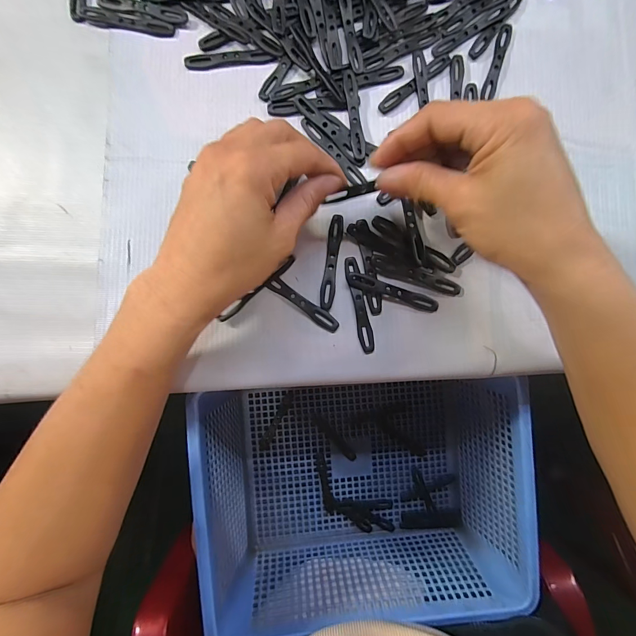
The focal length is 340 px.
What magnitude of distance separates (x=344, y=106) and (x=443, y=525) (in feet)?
1.486

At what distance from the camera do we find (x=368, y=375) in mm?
245

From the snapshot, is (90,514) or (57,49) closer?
(90,514)

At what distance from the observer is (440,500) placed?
0.407 meters

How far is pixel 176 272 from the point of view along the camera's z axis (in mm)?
170

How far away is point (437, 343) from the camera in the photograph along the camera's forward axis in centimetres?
24.9

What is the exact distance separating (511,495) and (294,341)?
270 millimetres

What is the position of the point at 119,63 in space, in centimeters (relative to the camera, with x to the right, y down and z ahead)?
(-14.8, -19.0, 25.5)

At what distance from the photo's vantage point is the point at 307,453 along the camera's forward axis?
15.71 inches

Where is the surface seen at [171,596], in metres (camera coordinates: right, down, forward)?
(-0.159, 0.304, 0.373)

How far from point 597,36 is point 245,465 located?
0.511m

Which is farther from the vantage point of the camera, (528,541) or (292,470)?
(292,470)

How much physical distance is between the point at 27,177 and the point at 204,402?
0.216 m

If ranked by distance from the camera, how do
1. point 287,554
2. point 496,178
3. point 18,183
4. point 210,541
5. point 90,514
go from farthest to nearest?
point 287,554 → point 210,541 → point 18,183 → point 90,514 → point 496,178

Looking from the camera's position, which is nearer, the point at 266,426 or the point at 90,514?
the point at 90,514

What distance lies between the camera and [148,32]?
25.6cm

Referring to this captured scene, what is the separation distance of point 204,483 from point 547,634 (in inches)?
12.70

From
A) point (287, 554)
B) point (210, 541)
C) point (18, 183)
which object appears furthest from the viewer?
point (287, 554)

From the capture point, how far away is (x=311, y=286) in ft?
0.809

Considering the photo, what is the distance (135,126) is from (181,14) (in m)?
0.091

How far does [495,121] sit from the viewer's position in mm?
158

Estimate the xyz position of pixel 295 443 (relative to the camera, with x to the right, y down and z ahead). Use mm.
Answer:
(-26, 146, 397)

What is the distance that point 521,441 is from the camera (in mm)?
312
